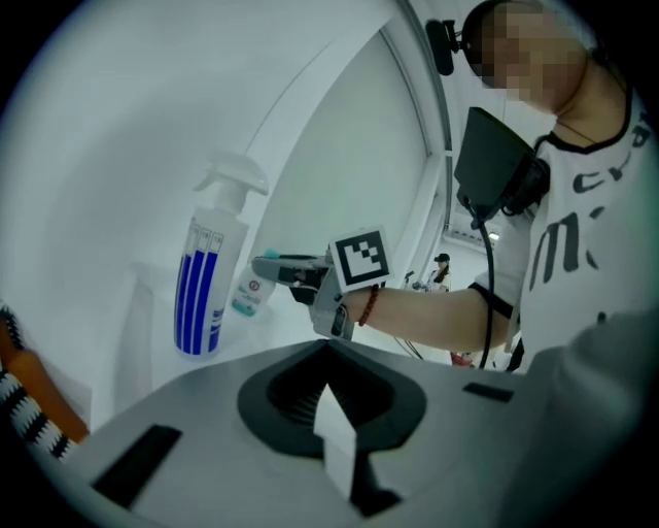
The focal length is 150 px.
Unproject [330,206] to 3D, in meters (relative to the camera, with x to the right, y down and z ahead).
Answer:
(0.023, -0.279, 0.717)

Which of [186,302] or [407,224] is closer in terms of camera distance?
[186,302]

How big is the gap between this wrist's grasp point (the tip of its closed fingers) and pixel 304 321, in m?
0.28

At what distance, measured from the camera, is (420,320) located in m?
0.18

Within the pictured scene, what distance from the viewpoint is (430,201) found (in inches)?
60.01

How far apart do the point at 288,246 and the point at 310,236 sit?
12.0cm

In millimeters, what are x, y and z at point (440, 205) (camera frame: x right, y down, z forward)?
(1962, -1011, 2201)

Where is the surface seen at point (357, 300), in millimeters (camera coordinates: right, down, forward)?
(44, 48, 204)

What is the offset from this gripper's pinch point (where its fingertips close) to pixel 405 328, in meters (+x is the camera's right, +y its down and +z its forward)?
(0.098, 0.031, 0.074)

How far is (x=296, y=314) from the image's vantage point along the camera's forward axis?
14.67 inches

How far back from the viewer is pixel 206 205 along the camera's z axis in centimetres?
24.9

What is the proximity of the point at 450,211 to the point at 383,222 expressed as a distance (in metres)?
2.70

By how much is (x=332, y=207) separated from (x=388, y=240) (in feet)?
2.92

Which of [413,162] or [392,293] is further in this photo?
[413,162]

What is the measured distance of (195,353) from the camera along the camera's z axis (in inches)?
5.47

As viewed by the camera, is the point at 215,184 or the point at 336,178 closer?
the point at 215,184

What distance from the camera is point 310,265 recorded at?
7.70 inches

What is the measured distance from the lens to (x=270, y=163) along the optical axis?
301mm

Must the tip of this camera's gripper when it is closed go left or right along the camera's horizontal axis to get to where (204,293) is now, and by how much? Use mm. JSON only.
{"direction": "left", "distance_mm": 130}

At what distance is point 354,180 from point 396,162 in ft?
1.91

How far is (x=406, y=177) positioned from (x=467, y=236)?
11.591ft

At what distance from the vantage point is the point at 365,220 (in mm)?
977

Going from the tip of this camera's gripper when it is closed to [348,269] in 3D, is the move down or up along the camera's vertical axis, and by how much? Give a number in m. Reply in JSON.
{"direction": "up", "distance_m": 0.048}

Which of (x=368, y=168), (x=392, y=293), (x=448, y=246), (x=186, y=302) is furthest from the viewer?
(x=448, y=246)

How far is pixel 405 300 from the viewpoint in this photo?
0.618 ft

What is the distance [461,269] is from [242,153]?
4.62 metres

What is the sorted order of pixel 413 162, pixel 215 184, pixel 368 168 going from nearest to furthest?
pixel 215 184
pixel 368 168
pixel 413 162
